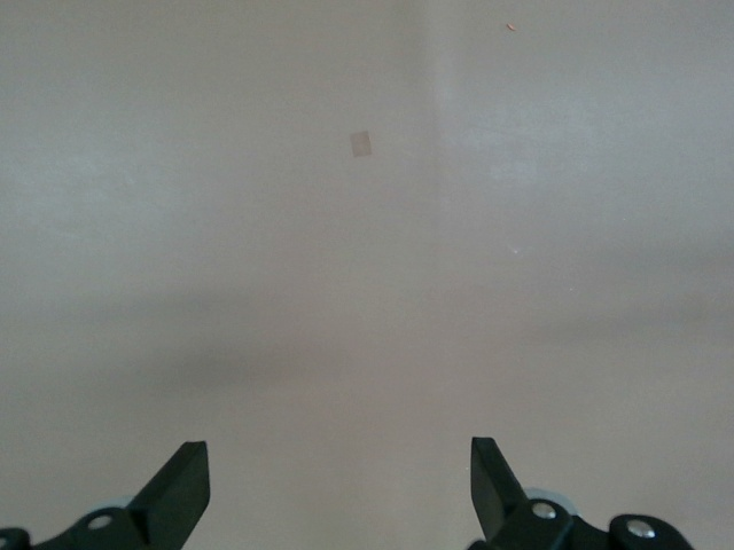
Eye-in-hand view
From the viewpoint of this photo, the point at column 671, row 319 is 60.4 cm away.
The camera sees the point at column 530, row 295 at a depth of 59.6 cm.
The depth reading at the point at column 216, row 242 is 57.8 cm.
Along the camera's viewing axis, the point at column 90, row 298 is 58.7 cm out.
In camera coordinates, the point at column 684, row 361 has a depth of 61.3 cm.
